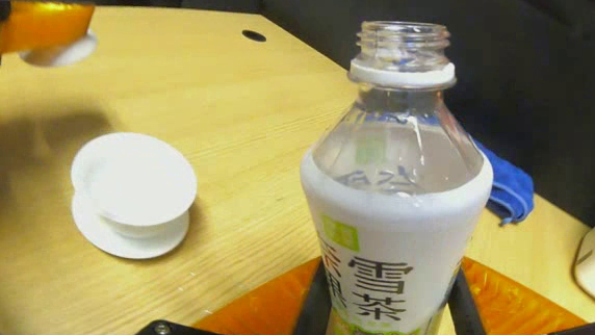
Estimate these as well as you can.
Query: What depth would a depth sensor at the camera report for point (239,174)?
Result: 33.7 cm
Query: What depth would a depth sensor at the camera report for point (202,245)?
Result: 25.6 cm
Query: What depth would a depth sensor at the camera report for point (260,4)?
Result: 75.0 cm
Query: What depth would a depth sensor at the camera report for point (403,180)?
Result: 7.5 cm
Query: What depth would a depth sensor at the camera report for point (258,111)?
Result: 44.4 cm
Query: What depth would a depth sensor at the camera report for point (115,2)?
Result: 70.9 cm
